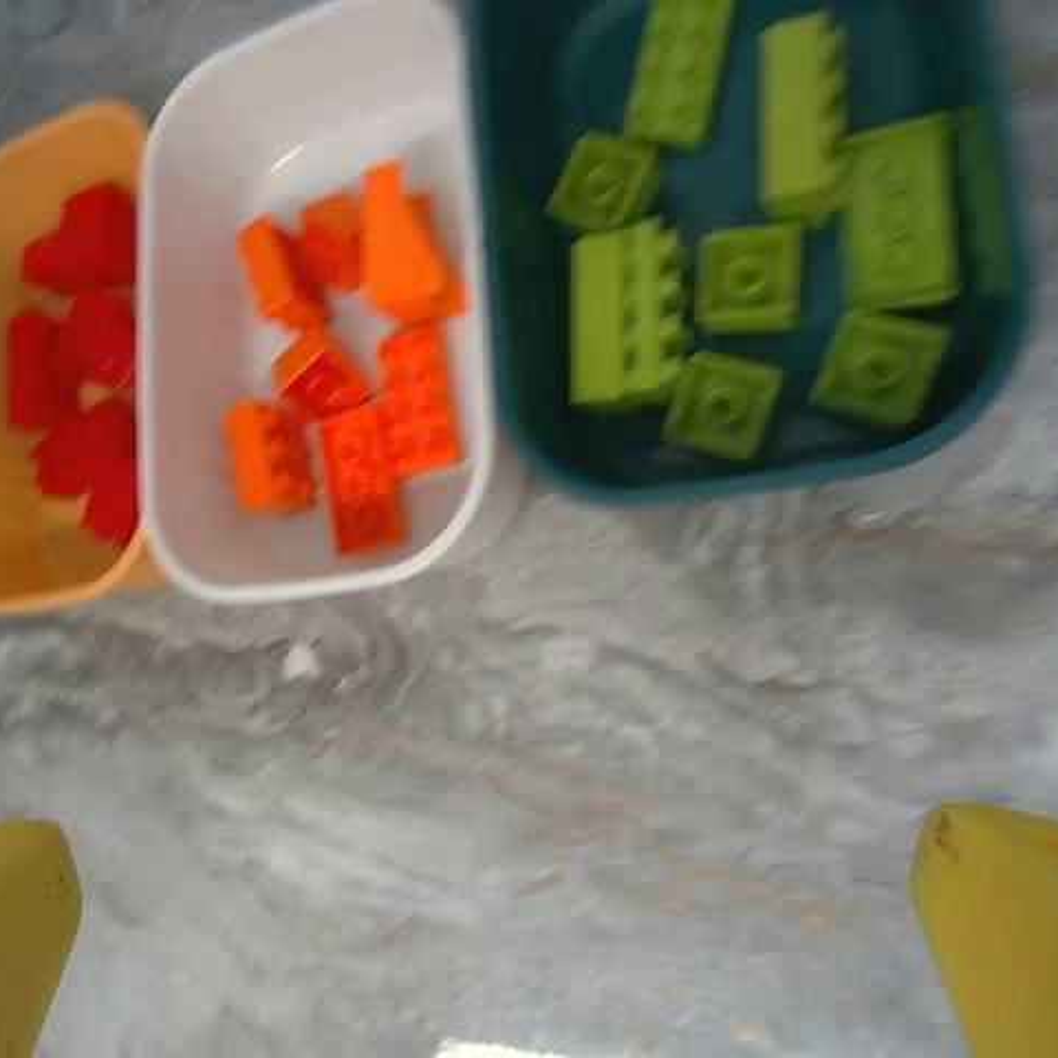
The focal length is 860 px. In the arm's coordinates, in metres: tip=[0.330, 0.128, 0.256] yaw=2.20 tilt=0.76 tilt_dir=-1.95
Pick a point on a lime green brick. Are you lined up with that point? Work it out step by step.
Lime green brick: at (882, 362)
Spot straight below the gripper: (799, 731)
Gap right in the image: about 0.039 m
Gap up in the image: about 0.122 m
Image right, in the arm's axes = (cos(yaw), sin(yaw)) = (cos(2.20), sin(2.20)) = (-0.589, 0.808)
Image up, in the arm's axes = (-sin(yaw), cos(yaw)) = (-0.808, -0.589)
Move = gap right * image right + gap up * image up = 0.039 * (-0.589, 0.808) + 0.122 * (-0.808, -0.589) = (-0.122, -0.040) m
New position = tip + move = (0.330, 0.128) + (-0.122, -0.040) = (0.208, 0.088) m
Length of the move = sqrt((-0.122)^2 + (-0.040)^2) = 0.128 m
Lined up (within 0.02 m)? 0.128 >= 0.02, so no
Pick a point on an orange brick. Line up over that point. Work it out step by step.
Orange brick: at (270, 450)
Spot straight below the gripper: (799, 731)
Gap right in the image: about -0.208 m
Gap up in the image: about 0.123 m
Image right, in the arm's axes = (cos(yaw), sin(yaw)) = (cos(2.20), sin(2.20)) = (-0.589, 0.808)
Image up, in the arm's axes = (-sin(yaw), cos(yaw)) = (-0.808, -0.589)
Move = gap right * image right + gap up * image up = -0.208 * (-0.589, 0.808) + 0.123 * (-0.808, -0.589) = (0.023, -0.241) m
New position = tip + move = (0.330, 0.128) + (0.023, -0.241) = (0.353, -0.113) m
Length of the move = sqrt(0.023^2 + (-0.241)^2) = 0.242 m
Lined up to begin with (within 0.02 m)? 0.242 >= 0.02, so no
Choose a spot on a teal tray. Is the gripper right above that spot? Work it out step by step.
Teal tray: at (554, 65)
Spot straight below the gripper: (799, 731)
Gap right in the image: about -0.073 m
Gap up in the image: about 0.278 m
Image right, in the arm's axes = (cos(yaw), sin(yaw)) = (cos(2.20), sin(2.20)) = (-0.589, 0.808)
Image up, in the arm's axes = (-sin(yaw), cos(yaw)) = (-0.808, -0.589)
Move = gap right * image right + gap up * image up = -0.073 * (-0.589, 0.808) + 0.278 * (-0.808, -0.589) = (-0.182, -0.223) m
New position = tip + move = (0.330, 0.128) + (-0.182, -0.223) = (0.148, -0.095) m
Length of the move = sqrt((-0.182)^2 + (-0.223)^2) = 0.288 m
Lined up (within 0.02 m)? 0.288 >= 0.02, so no
